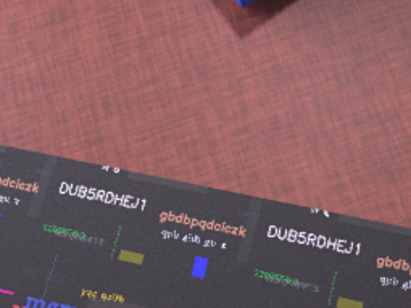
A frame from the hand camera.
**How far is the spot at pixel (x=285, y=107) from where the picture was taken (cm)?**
Its depth is about 26.0 centimeters.

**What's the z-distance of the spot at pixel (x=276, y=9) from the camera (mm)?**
It's roughly 271 millimeters from the lens.

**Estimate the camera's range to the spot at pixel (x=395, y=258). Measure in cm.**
The spot at pixel (x=395, y=258) sits about 21.9 centimeters away.

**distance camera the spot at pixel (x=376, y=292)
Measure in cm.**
It's 21.8 centimeters away.

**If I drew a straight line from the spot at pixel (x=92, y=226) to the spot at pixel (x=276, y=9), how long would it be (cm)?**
About 9.2 centimeters apart.

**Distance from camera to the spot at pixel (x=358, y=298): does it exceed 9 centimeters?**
yes

